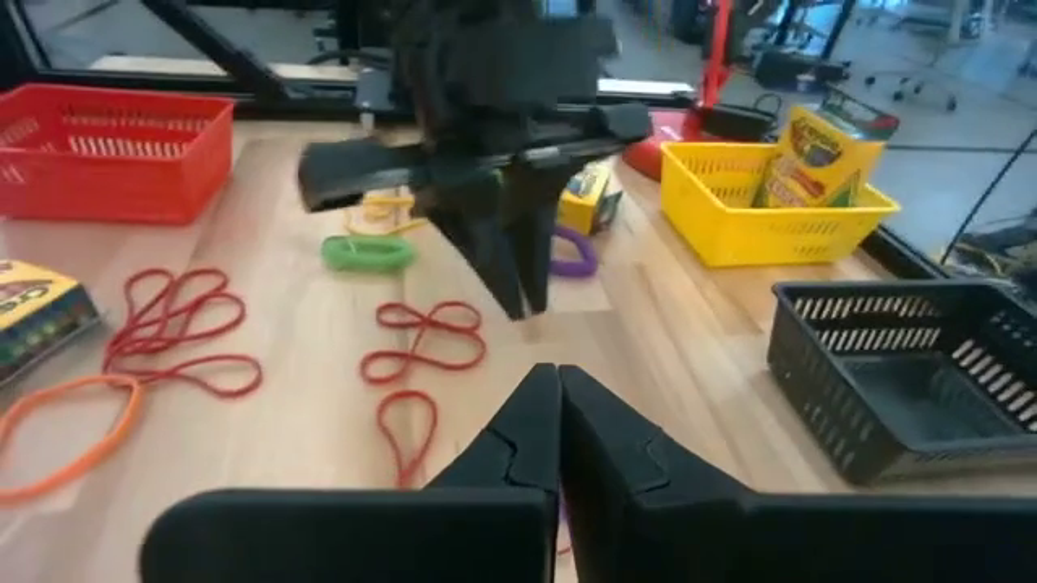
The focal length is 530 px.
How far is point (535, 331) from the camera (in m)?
0.327
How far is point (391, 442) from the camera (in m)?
0.254
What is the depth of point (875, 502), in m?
0.035
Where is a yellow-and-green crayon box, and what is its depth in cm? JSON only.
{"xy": [827, 159], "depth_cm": 39.4}
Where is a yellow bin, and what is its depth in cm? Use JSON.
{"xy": [736, 234], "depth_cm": 37.2}
